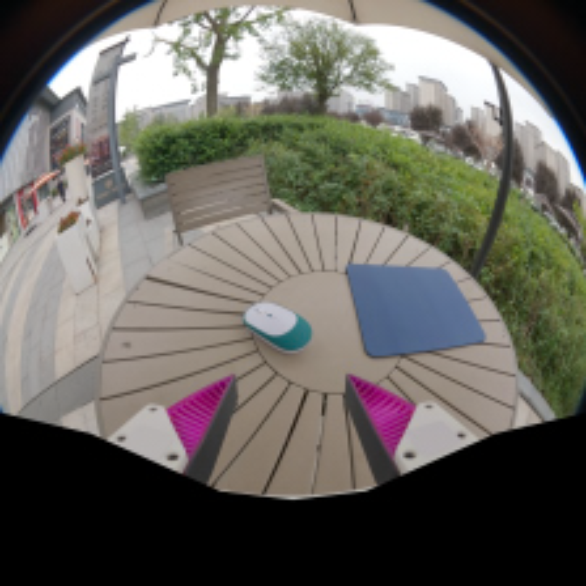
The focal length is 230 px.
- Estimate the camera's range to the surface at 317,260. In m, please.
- ~0.460 meters.
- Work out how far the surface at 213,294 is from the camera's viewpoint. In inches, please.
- ~15.1 inches.
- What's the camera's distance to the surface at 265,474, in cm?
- ~18.0 centimeters.
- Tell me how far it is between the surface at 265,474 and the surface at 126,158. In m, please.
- ~5.547 meters.
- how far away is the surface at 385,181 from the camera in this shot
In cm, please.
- ~159.4 centimeters.
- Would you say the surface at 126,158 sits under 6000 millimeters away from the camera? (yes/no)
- Yes.
